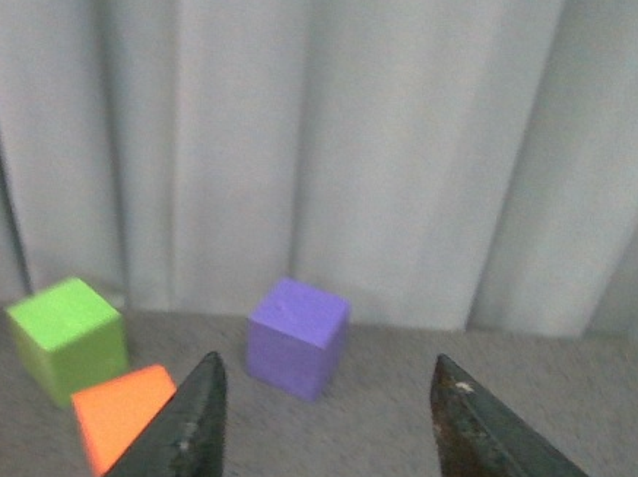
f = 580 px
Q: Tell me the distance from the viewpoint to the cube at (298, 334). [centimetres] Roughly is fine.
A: around 42cm
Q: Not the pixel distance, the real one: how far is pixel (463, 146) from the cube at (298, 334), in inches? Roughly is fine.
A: around 7in
